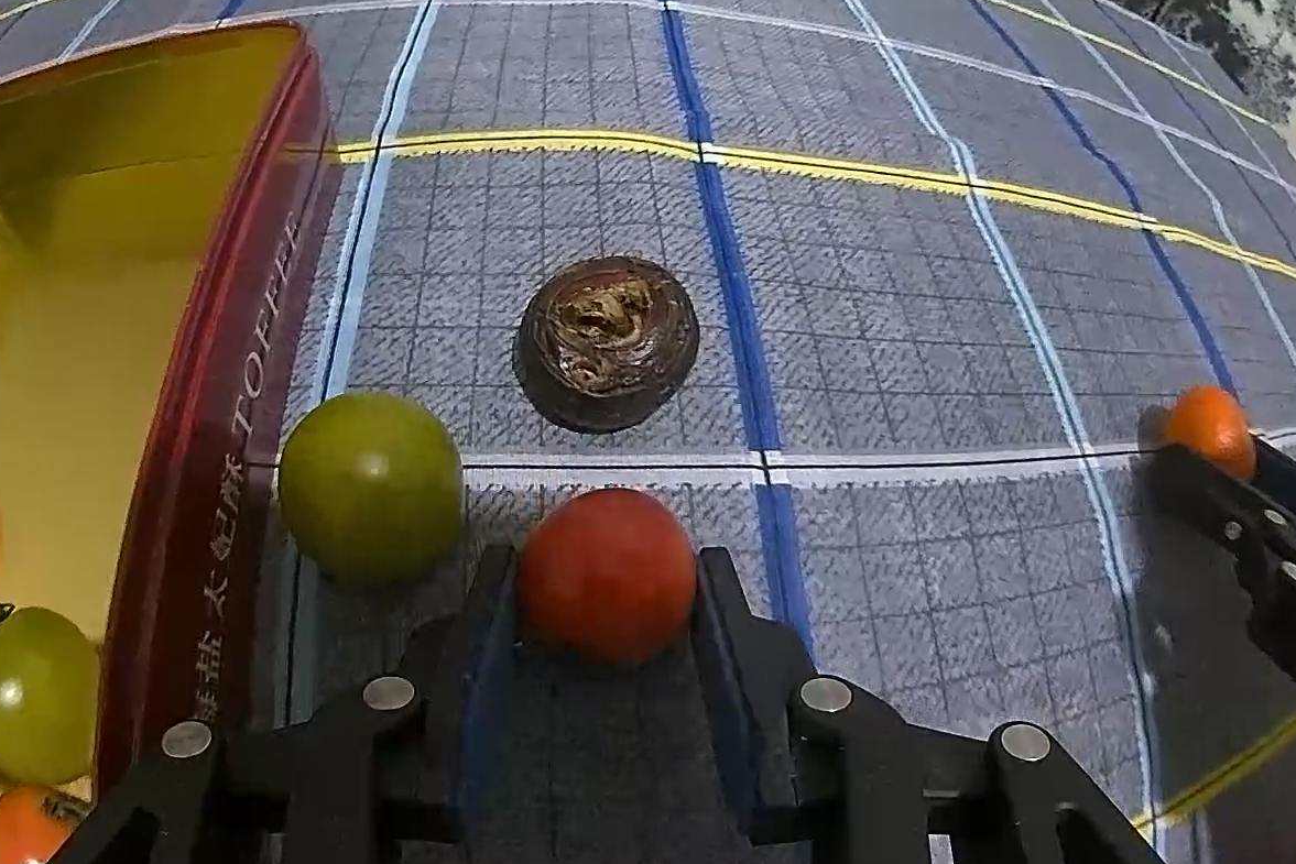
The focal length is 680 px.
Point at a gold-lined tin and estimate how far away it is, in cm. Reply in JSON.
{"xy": [48, 259], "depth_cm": 16.6}
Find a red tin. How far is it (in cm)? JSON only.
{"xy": [203, 524], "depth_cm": 10.3}
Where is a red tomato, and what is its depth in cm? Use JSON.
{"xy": [606, 575], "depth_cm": 10.2}
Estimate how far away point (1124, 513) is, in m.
0.151
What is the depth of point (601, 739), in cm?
11.8
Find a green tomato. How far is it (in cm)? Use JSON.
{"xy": [370, 485], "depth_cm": 11.0}
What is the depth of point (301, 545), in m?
0.113
